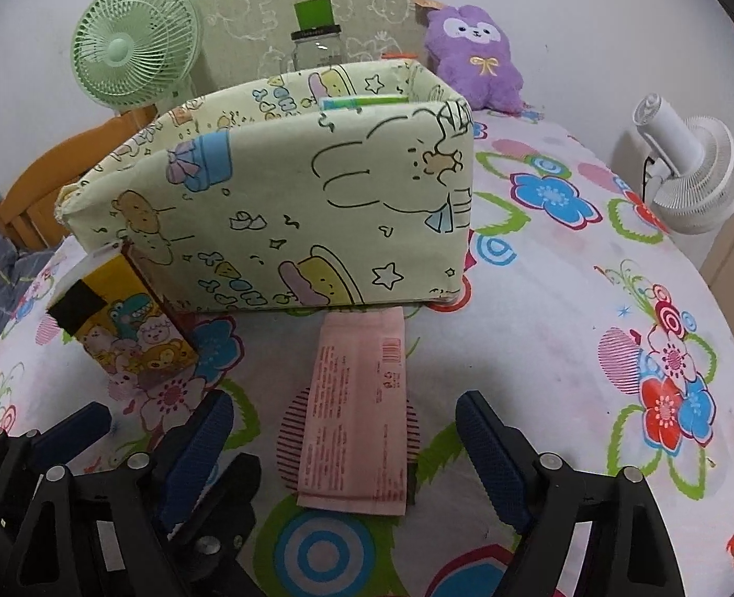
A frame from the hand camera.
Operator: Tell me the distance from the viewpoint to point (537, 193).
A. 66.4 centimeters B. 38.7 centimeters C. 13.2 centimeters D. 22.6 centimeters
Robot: D
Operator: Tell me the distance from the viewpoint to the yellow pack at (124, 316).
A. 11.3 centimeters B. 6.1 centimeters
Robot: A
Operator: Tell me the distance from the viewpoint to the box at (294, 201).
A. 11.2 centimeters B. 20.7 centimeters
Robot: A
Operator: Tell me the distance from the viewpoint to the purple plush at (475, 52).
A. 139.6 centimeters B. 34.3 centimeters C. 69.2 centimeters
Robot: B
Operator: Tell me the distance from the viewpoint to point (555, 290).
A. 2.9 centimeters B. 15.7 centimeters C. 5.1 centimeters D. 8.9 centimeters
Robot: B
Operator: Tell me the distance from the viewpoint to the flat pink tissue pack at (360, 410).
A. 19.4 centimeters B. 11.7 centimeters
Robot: B
